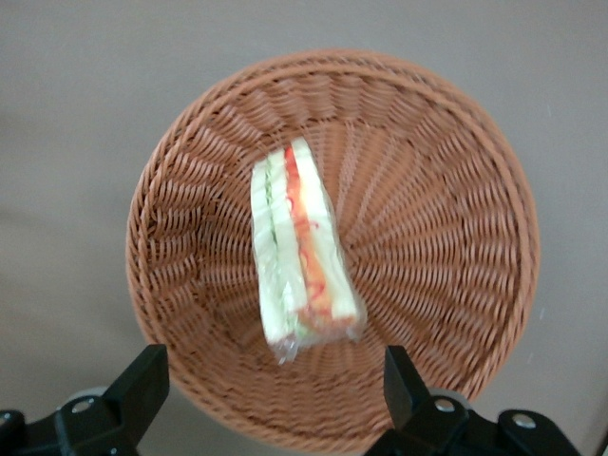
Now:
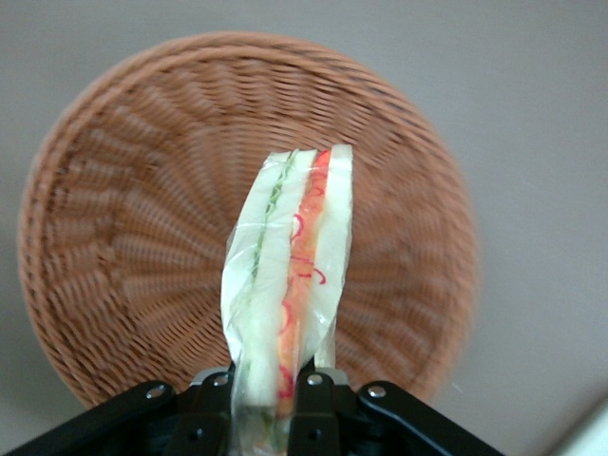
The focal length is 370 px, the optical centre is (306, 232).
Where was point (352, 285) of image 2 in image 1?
[421, 248]
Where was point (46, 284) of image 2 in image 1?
[163, 326]
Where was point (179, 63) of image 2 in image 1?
[226, 101]
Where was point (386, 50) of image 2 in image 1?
[386, 37]
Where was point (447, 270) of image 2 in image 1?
[506, 204]
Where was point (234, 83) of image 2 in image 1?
[272, 104]
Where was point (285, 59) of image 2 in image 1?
[314, 70]
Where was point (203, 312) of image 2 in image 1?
hidden
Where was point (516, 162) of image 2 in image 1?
[531, 95]
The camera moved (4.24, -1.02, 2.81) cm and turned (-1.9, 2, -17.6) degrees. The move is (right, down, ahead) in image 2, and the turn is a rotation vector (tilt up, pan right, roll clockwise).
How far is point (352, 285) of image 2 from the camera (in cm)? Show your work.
Match in image 1: (421, 248)
Lens distortion: small
Without the rotation = (421, 248) rotated by (1.9, -2, 17.6) degrees = (399, 267)
Shift in x = 399 − 352 = 47 px
Pixels from centre = 399 − 306 = 93 px
Depth = (focal length × move right − pixels from centre × move ahead) / shift = (370 × 4.24 − 93 × 2.81) / 47 = (1568.8 − 261.33) / 47 = 1307.47 / 47 = 27.8 cm
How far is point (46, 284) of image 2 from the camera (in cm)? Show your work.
Match in image 1: (163, 326)
Lens distortion: small
Without the rotation = (163, 326) rotated by (1.9, -2, 17.6) degrees = (129, 265)
Shift in x = 129 − 46 = 83 px
Pixels from centre = 129 − 306 = -177 px
Depth = (focal length × move right − pixels from centre × move ahead) / shift = (370 × 4.24 − (-177) × 2.81) / 83 = (1568.8 − (-497.37)) / 83 = 2066.17 / 83 = 24.9 cm
